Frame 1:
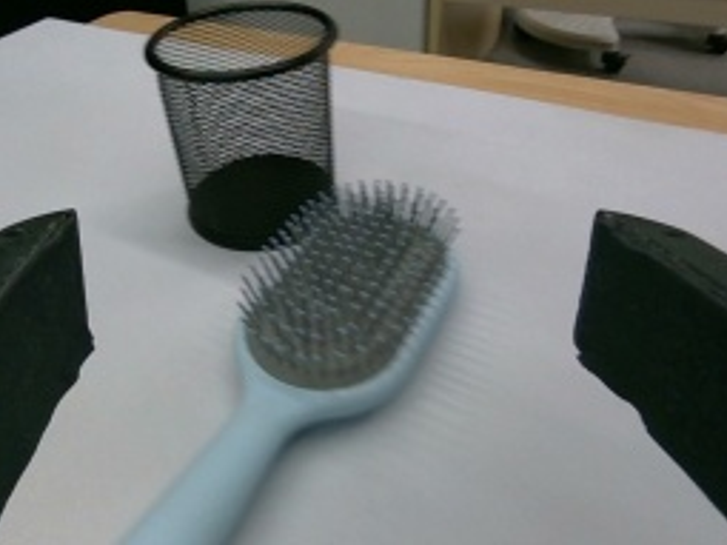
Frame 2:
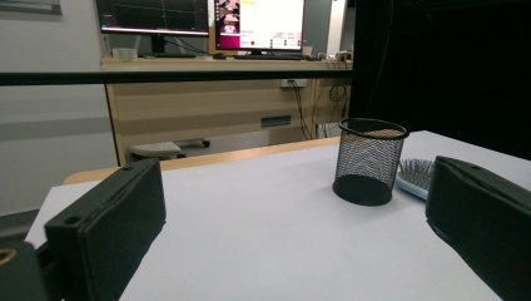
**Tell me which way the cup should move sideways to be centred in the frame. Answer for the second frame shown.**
left

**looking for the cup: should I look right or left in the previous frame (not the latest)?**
left

